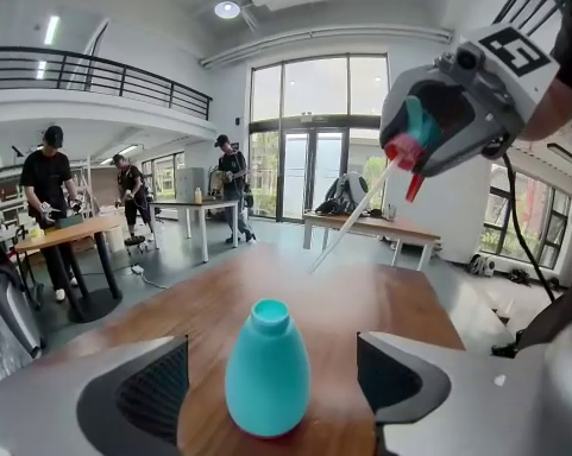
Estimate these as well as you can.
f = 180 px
[request] Give me the depth of the spot at pixel column 198, row 287. No need to be exact.
[reply] ~0.4 m
[request] Give me the depth of the spot at pixel column 440, row 263. No need to be exact.
[reply] ~2.7 m
[request] whats closer to the camera the spot at pixel column 183, row 406 or the spot at pixel column 205, row 121
[reply] the spot at pixel column 183, row 406
